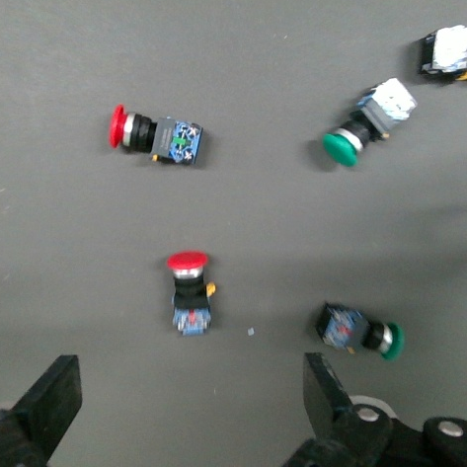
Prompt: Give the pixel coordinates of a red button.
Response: x=188, y=289

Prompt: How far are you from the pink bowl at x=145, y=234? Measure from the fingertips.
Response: Not in this picture.

